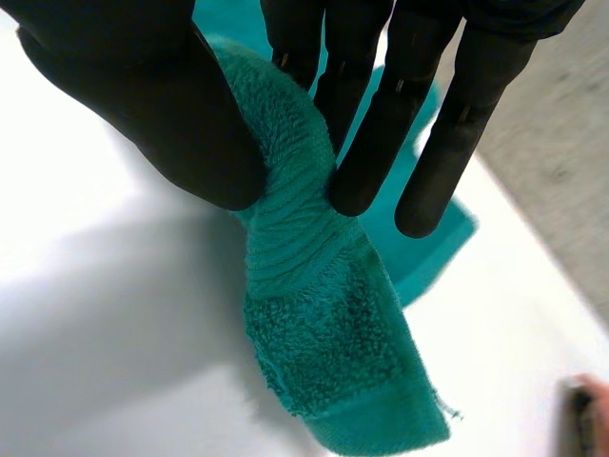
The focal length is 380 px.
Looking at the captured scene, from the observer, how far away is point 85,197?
0.17 meters

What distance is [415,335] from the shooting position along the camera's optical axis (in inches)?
9.98

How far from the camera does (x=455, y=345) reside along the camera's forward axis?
276mm

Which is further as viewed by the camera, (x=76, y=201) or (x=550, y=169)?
(x=550, y=169)

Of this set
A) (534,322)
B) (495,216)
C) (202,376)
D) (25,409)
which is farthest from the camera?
(495,216)

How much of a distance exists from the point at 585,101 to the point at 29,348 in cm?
65.6

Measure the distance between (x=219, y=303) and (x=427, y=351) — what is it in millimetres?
153

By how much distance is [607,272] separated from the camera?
0.53 meters

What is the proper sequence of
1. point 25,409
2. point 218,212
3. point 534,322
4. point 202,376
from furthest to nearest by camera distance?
1. point 534,322
2. point 218,212
3. point 202,376
4. point 25,409

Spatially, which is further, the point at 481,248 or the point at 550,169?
the point at 550,169

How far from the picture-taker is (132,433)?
13.0 cm

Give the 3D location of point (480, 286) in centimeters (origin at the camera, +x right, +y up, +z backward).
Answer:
(16.8, -5.7, -35.2)

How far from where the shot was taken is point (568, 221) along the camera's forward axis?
54.7cm

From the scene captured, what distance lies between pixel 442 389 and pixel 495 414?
5.5cm

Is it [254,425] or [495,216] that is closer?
[254,425]

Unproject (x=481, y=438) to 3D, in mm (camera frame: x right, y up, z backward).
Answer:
(115, -137, -238)

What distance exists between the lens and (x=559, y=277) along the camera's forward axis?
53.3 centimetres

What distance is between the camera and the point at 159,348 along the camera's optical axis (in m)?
0.15

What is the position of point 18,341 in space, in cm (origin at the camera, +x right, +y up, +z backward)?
(-9.5, -3.9, -12.5)

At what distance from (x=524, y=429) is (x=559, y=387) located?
0.334 feet

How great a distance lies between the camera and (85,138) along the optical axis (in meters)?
0.18

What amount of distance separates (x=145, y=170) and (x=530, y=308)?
15.92 inches
